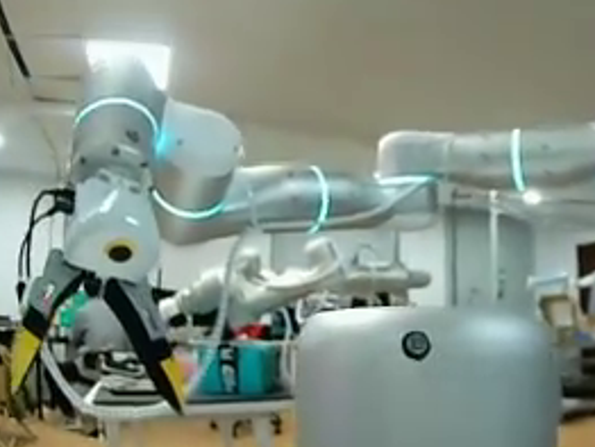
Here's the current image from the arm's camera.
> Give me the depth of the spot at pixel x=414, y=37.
I'd say 270.8 cm.
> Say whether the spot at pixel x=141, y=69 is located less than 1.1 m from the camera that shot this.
Yes.
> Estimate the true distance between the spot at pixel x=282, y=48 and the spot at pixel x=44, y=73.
Looks like 185.1 cm.
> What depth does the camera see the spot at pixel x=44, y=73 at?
315.8 cm or so.
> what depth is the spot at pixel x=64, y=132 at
Its depth is about 399.4 cm.
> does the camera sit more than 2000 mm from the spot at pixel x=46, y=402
Yes.
